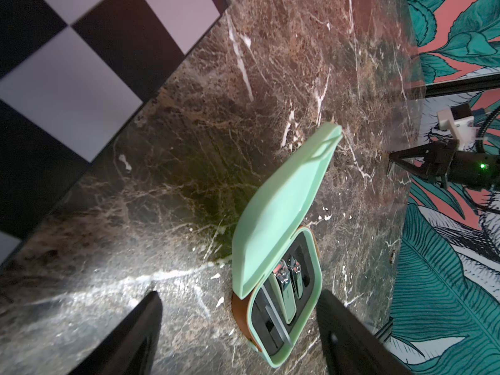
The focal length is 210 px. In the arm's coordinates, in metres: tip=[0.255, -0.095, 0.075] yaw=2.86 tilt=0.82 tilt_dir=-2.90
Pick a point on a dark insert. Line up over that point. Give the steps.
Dark insert: pixel (304, 252)
Going straight down, the gripper lands at: (175, 256)
Offset right in the picture ≈ 0.142 m
Offset up in the picture ≈ -0.033 m
Picture right, in the arm's axes = (cos(yaw), sin(yaw)) = (cos(2.86), sin(2.86)) = (-0.961, 0.278)
Picture up, in the arm's axes = (-sin(yaw), cos(yaw)) = (-0.278, -0.961)
Move = offset right × picture right + offset up × picture up = 0.142 × (-0.961, 0.278) + (-0.033) × (-0.278, -0.961) = (-0.127, 0.071) m
New position = tip + move = (0.255, -0.095) + (-0.127, 0.071) = (0.128, -0.024) m
Distance to move = √((-0.127)² + 0.071²) = 0.145 m
Lined up already (within 0.02 m)? 0.145 ≥ 0.02, so no
